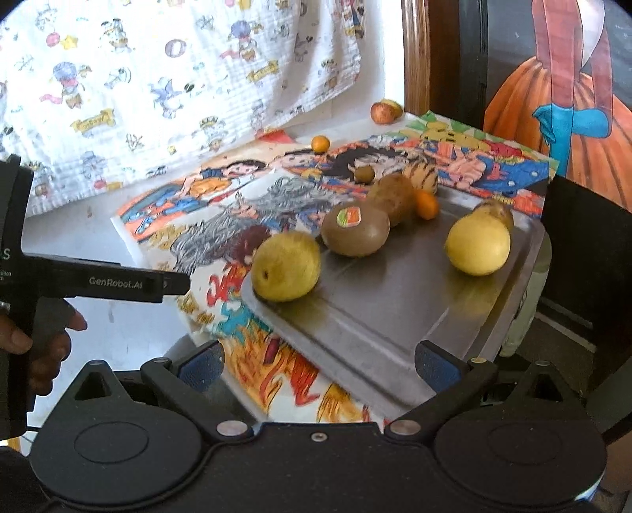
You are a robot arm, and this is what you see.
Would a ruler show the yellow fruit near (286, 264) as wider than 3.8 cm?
yep
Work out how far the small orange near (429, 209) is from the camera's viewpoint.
about 11.9 in
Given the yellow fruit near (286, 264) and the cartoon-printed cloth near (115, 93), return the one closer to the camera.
the yellow fruit
